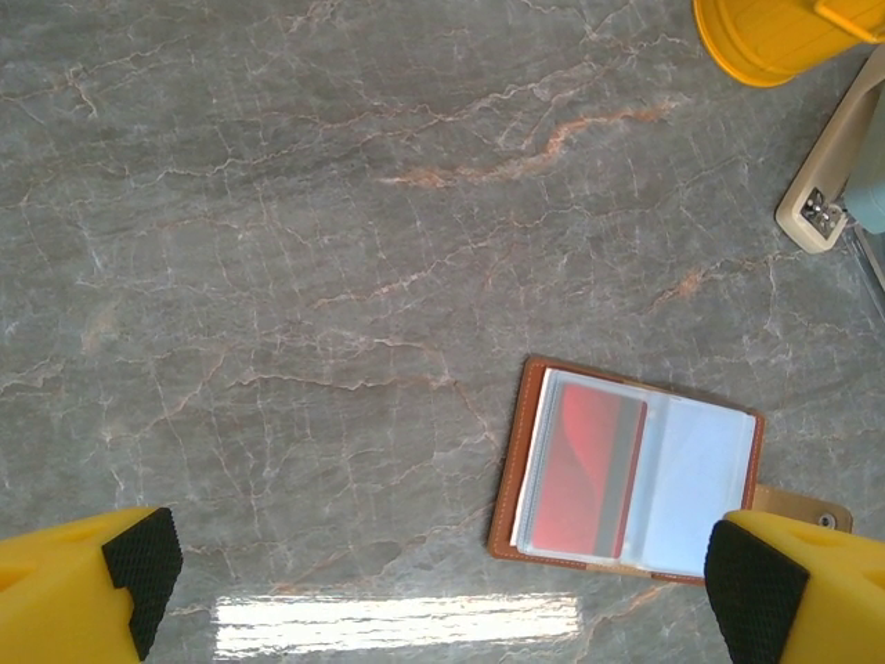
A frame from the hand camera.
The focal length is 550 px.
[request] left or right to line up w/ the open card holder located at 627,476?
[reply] Right
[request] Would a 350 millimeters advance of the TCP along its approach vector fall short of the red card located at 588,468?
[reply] No
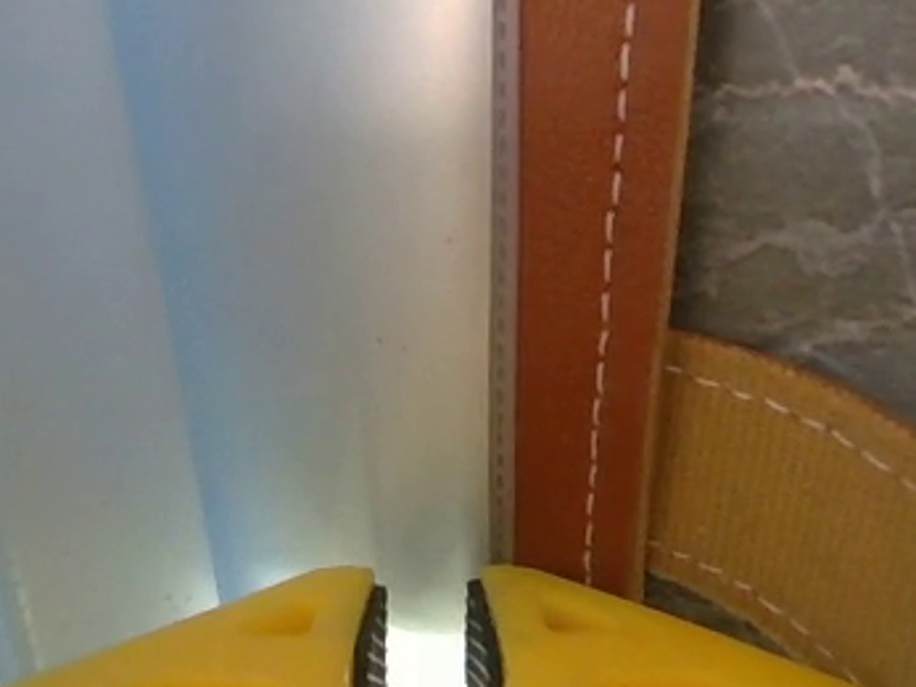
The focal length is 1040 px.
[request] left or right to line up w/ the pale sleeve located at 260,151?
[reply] Left
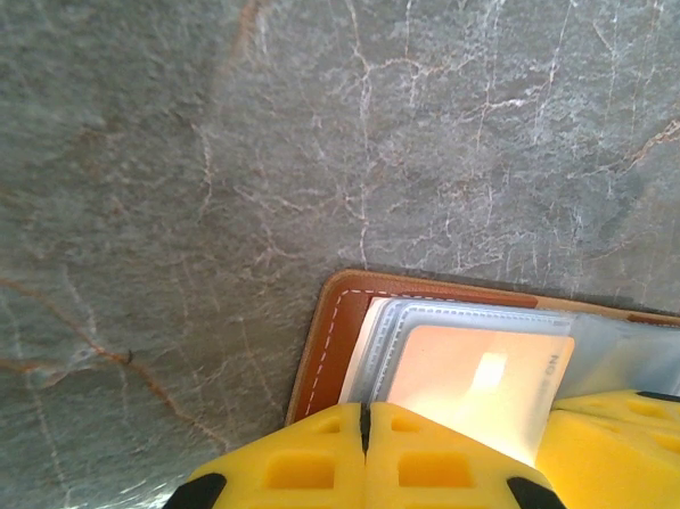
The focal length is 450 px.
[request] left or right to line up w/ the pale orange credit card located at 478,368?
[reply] Right
